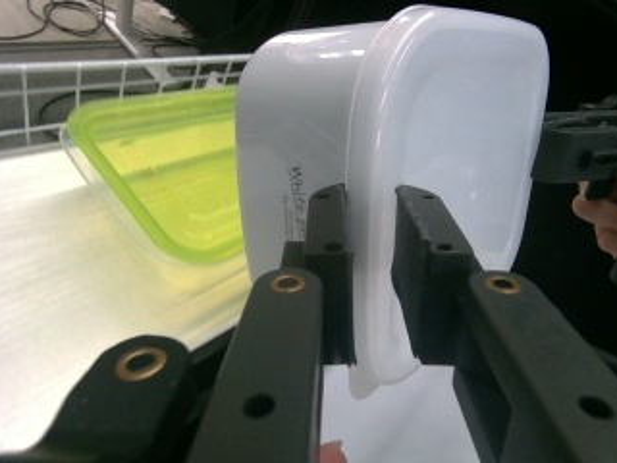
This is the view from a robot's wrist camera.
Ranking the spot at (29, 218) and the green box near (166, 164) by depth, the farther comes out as the green box near (166, 164).
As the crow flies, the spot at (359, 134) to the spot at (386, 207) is 2.1 cm.
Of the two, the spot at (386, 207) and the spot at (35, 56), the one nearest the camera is the spot at (386, 207).
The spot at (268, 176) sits 15.5 cm from the camera.
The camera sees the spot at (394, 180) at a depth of 11.1 cm.
